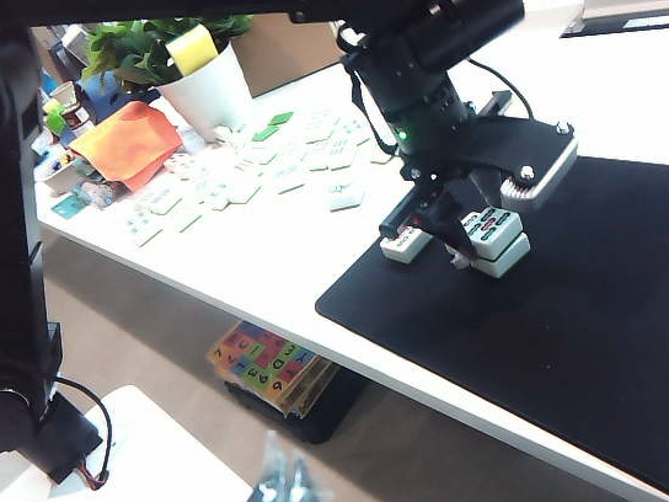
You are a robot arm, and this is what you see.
Pick the farther one: pixel (x=70, y=447) or pixel (x=299, y=92).
Pixel (x=299, y=92)
Which object lies further away from the lens, pixel (x=530, y=39) or pixel (x=328, y=452)?
Pixel (x=328, y=452)
Work out how far pixel (x=252, y=28) is from the camera's viewpoint. Report lengths in cm.
About 104 centimetres
what is distance of pixel (x=408, y=64) to the camera
Report lengths in cm.
About 38 centimetres
the depth at pixel (x=234, y=495) in cm?
About 45 centimetres
Pixel (x=299, y=92) from pixel (x=530, y=39), distance in cm?
About 43 centimetres
